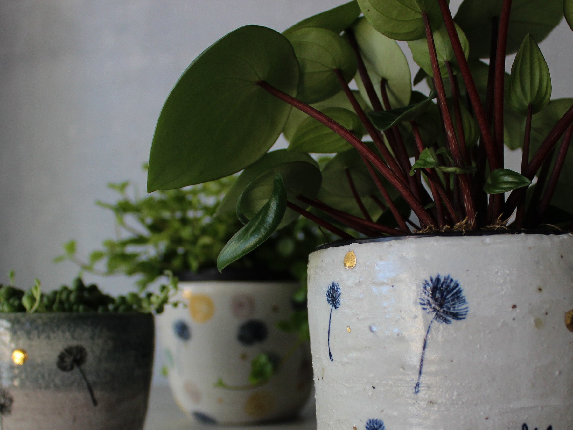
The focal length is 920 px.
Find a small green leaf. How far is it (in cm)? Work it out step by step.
Position in the image: (223, 110)
Edges: (151, 190), (283, 36)
Span in the image = sqrt((283 - 151)^2 + (190 - 36)^2) = 203 px
Actual span: about 7.6 cm
Depth = focal length * actual span / span in the image = 920 * 7.6 / 203 = 34.4 cm
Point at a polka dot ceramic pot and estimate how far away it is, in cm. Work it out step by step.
Position in the image: (234, 352)
Edges: (179, 283), (291, 417)
Span in the image = sqrt((291 - 179)^2 + (417 - 283)^2) = 175 px
Actual span: about 11.8 cm
Depth = focal length * actual span / span in the image = 920 * 11.8 / 175 = 62.0 cm
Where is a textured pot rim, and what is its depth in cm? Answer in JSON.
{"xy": [450, 235], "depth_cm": 32.2}
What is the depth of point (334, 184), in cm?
42.2
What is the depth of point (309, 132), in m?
0.394
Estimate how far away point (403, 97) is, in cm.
39.7
